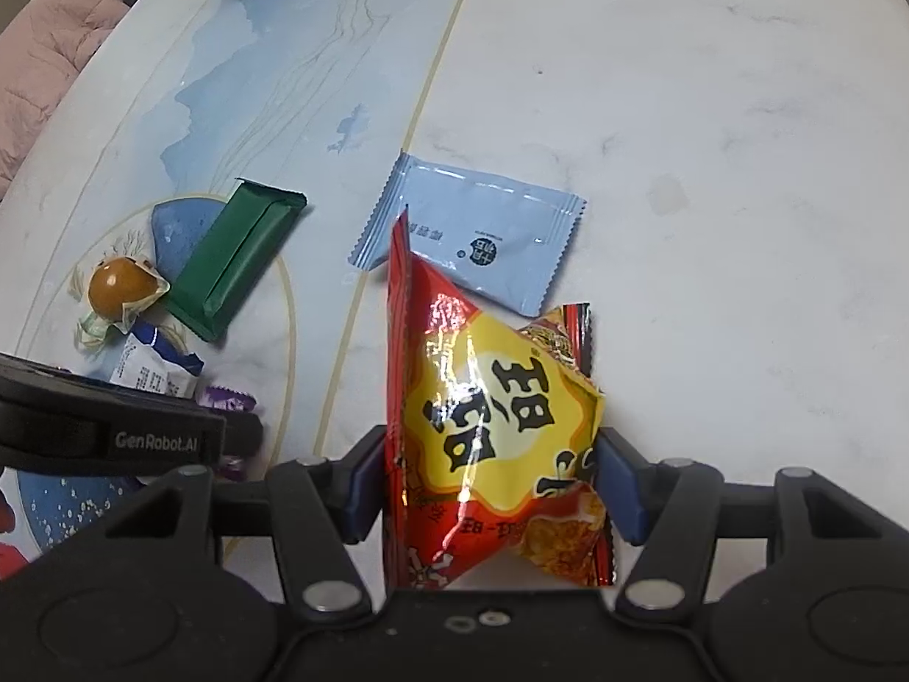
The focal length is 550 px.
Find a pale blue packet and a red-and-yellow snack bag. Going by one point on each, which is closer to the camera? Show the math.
Pale blue packet: pixel (497, 232), depth ≈ 22.5 cm
Red-and-yellow snack bag: pixel (493, 428), depth ≈ 11.8 cm
Comparison: 11.8 < 22.5
Closer: red-and-yellow snack bag
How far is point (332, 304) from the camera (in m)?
0.244
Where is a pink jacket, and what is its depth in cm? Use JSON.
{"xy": [72, 6], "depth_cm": 68.5}
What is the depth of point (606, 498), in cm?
11.5
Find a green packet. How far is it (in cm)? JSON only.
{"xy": [227, 263], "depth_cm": 25.6}
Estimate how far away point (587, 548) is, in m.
0.133
